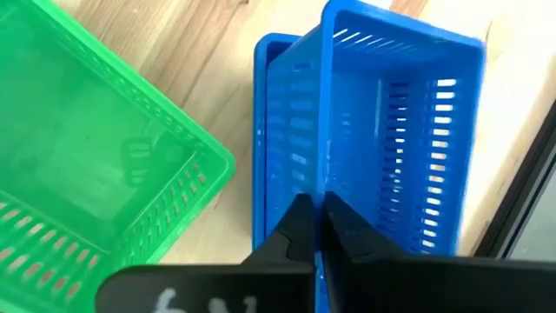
Work out how far point (285,73) is from point (480,60). I need it in metres. Number only.
0.105
Estimate the distance between the camera and point (109,213). I need it in metres. Number only.
0.183
Compare point (2,72) with point (534,216): which one is closer to the camera?
point (2,72)
In this image, which is closer: point (480,60) or point (285,73)?
point (285,73)
